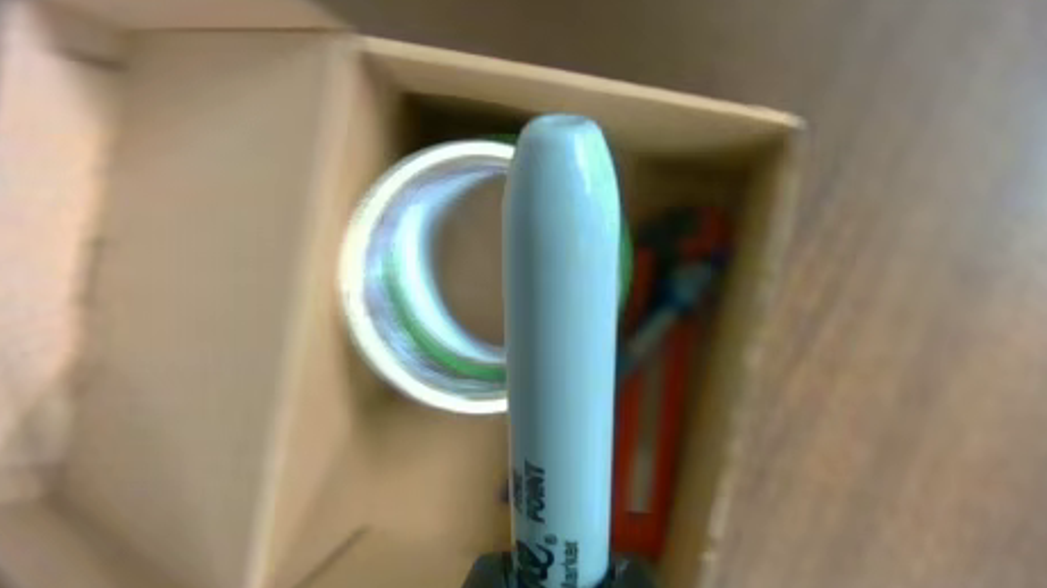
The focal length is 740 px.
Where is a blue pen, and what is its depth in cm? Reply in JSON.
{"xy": [562, 198], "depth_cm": 7.0}
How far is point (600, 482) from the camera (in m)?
0.083
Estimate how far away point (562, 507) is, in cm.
8.2
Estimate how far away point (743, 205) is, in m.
0.294
